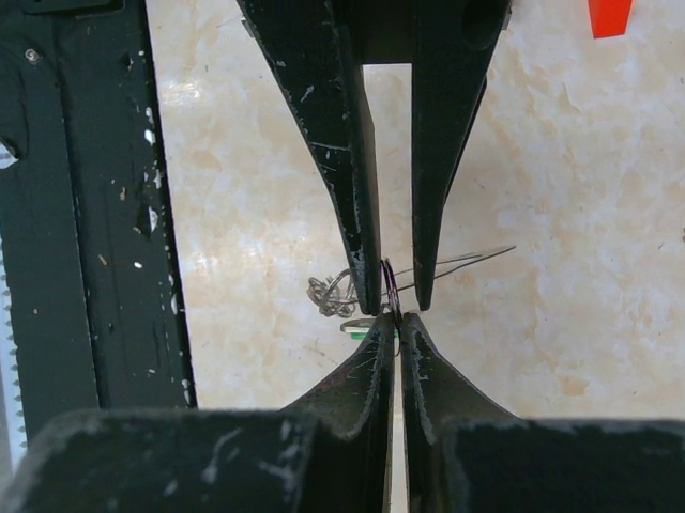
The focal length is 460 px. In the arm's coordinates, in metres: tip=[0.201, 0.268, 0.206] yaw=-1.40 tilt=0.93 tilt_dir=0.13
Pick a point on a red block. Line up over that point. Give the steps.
Red block: at (609, 24)
Where the gripper would land: (390, 302)
Gap right in the picture ≈ 0.165 m
Gap up in the picture ≈ 0.211 m
Picture right, in the arm's axes = (cos(yaw), sin(yaw)) = (cos(-1.40), sin(-1.40)) = (0.170, -0.985)
Picture up, in the arm's axes = (-sin(yaw), cos(yaw)) = (0.985, 0.170)
Move = gap right * picture right + gap up * picture up = 0.165 * (0.170, -0.985) + 0.211 * (0.985, 0.170) = (0.236, -0.127) m
New position = tip + move = (0.201, 0.268) + (0.236, -0.127) = (0.437, 0.141) m
Length of the move = sqrt(0.236^2 + (-0.127)^2) = 0.268 m
Lined up before the move (within 0.02 m)? 0.268 >= 0.02, so no
